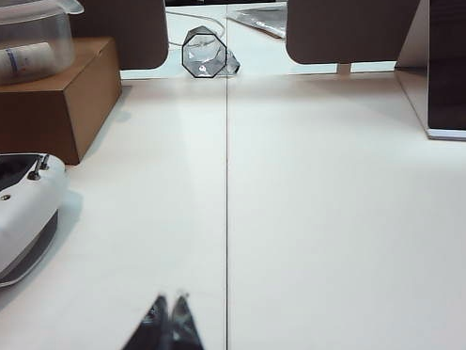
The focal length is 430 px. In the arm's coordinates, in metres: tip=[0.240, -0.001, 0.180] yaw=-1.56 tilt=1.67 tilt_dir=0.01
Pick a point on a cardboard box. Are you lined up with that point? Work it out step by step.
Cardboard box: pixel (28, 99)
Spot straight below the gripper: below the picture
Offset right in the picture: about -0.189 m
Offset up in the picture: about 0.354 m
Picture right, in the arm's axes = (cos(yaw), sin(yaw)) = (cos(-1.56), sin(-1.56)) = (0.011, -1.000)
Picture up, in the arm's axes = (-sin(yaw), cos(yaw)) = (1.000, 0.011)
Move = offset right * picture right + offset up * picture up = -0.189 * (0.011, -1.000) + 0.354 * (1.000, 0.011) = (0.352, 0.193) m
Goal = tip + move = (0.240, -0.001) + (0.352, 0.193) = (0.592, 0.192) m
Distance to move = sqrt(0.352^2 + 0.193^2) = 0.401 m
Lined up (within 0.02 m)? 0.401 >= 0.02, so no
